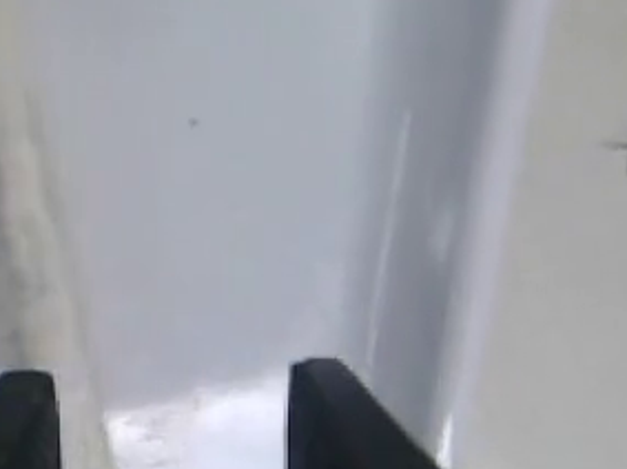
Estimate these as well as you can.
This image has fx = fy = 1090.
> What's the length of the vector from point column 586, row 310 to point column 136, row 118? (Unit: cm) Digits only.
8
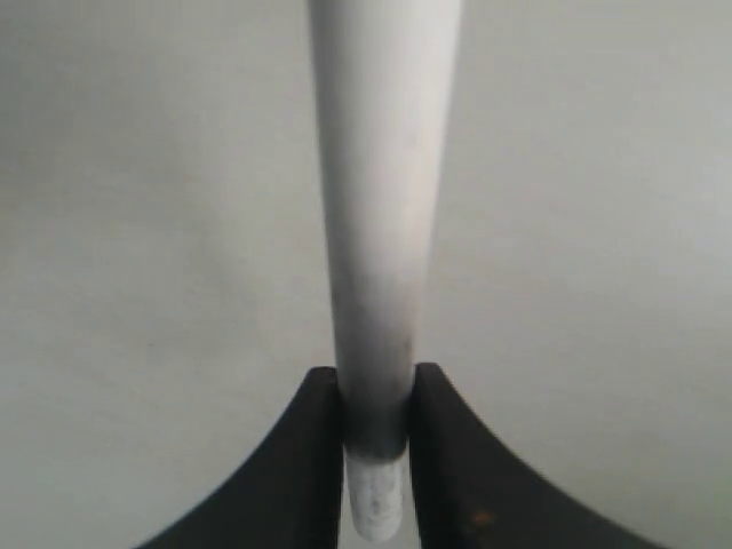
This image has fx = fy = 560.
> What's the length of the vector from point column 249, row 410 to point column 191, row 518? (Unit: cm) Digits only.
18
